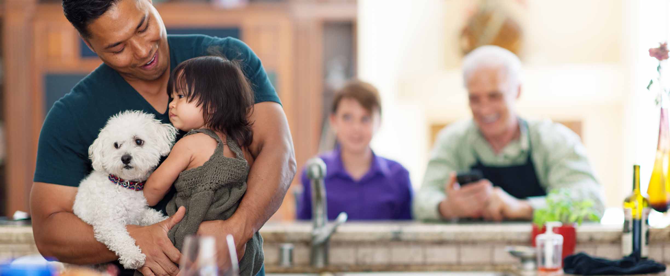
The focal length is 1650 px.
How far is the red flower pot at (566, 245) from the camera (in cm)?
513.7
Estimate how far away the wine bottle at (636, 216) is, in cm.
496.4
